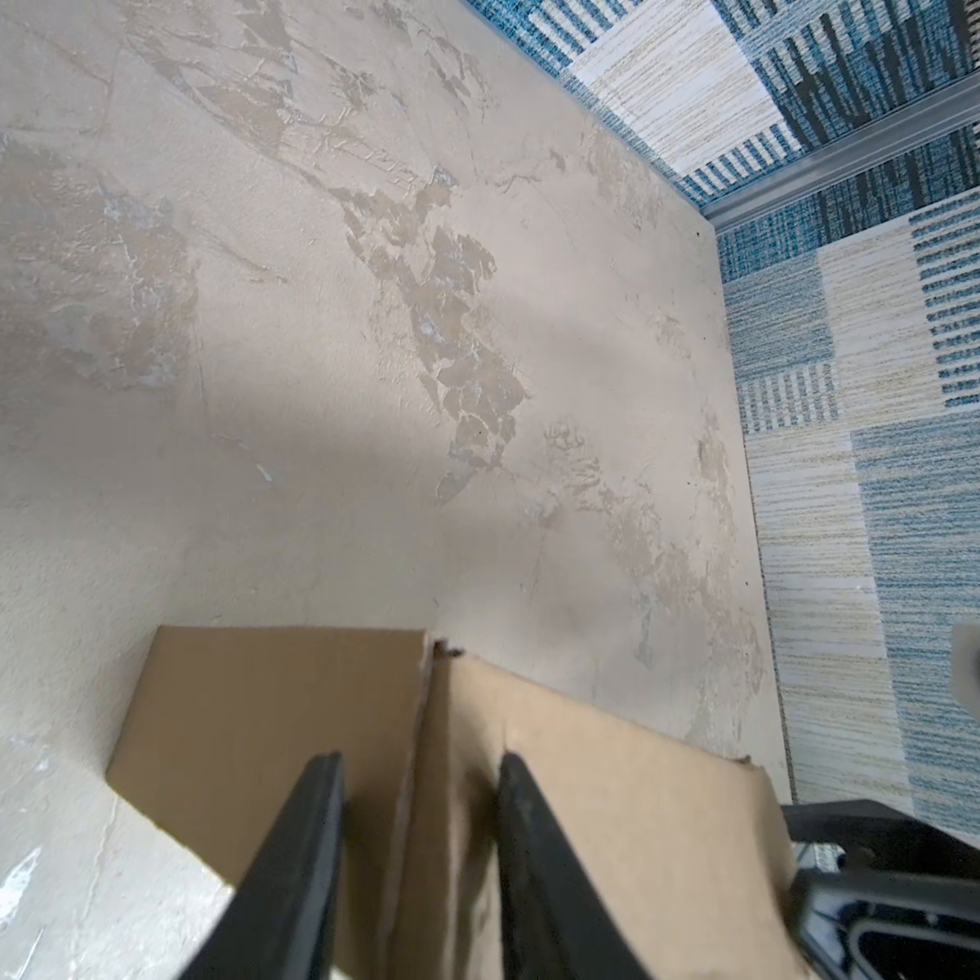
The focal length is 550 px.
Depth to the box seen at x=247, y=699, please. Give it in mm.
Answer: About 136 millimeters.
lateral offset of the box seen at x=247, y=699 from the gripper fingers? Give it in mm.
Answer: Looks like 40 millimeters left.
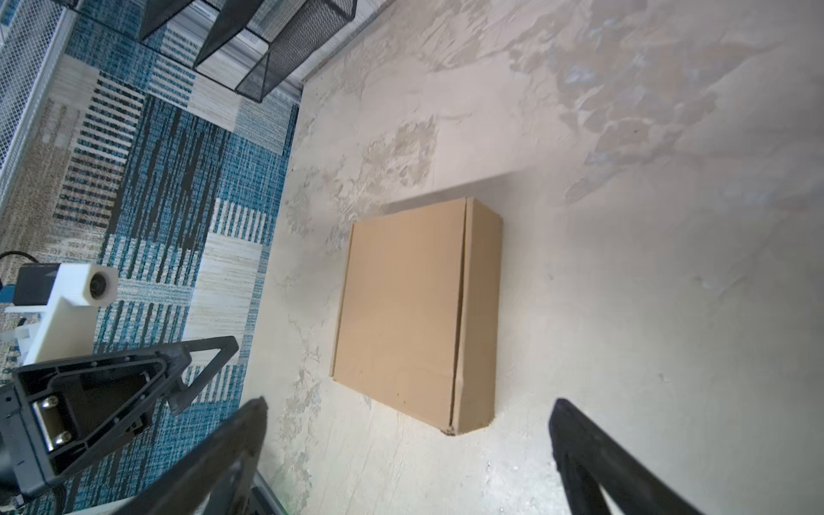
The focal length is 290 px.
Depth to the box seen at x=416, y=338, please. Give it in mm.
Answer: About 224 millimeters.
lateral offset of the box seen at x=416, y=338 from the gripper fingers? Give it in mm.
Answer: Looks like 9 millimeters right.
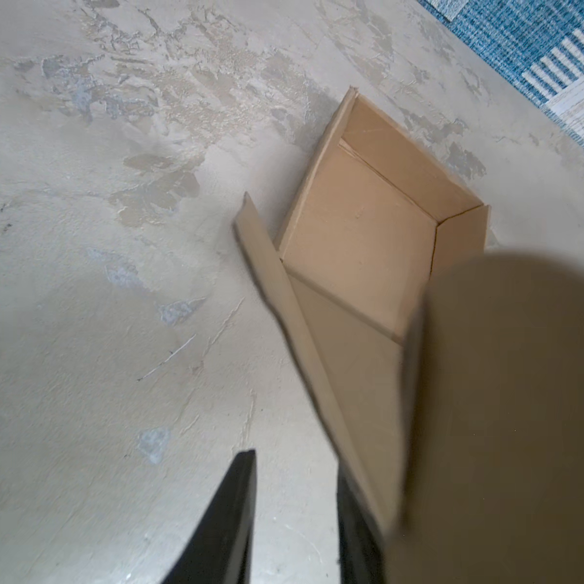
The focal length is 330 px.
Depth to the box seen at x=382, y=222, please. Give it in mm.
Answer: About 298 millimeters.
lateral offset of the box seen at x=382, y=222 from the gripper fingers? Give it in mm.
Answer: Looks like 84 millimeters right.
